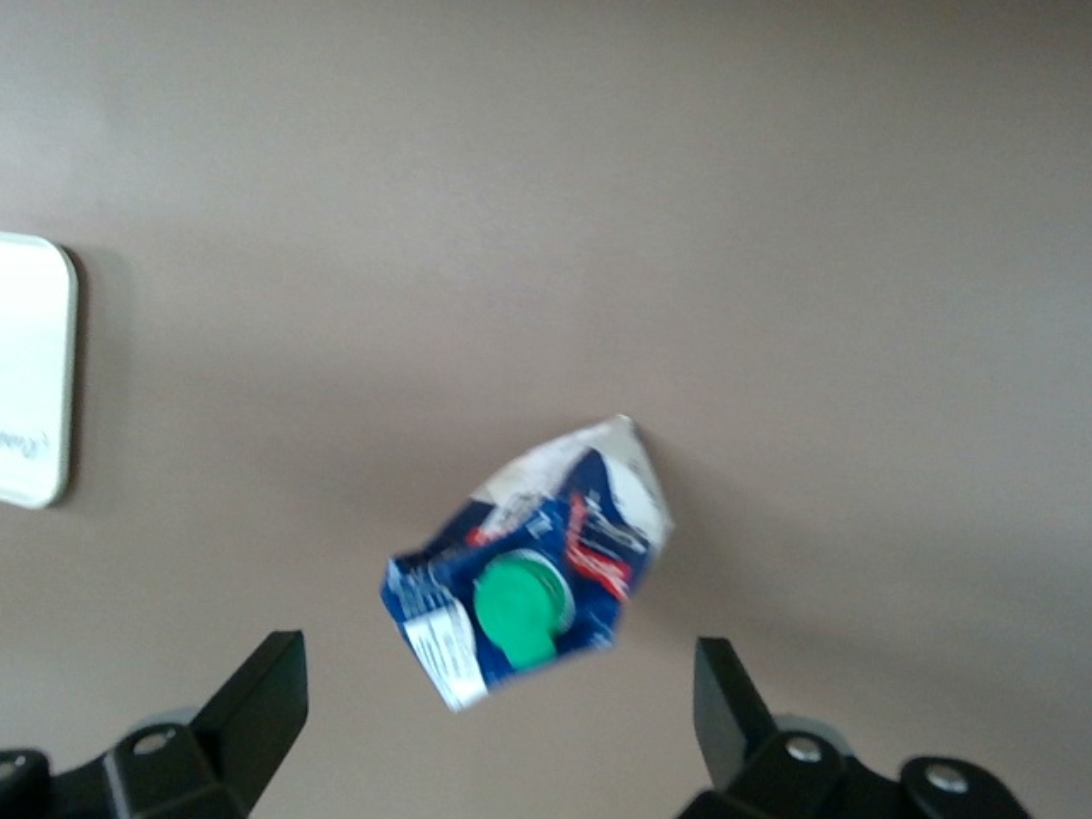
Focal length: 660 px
The breadth of the green cap at pixel x=521, y=596 is about 0.033 m.
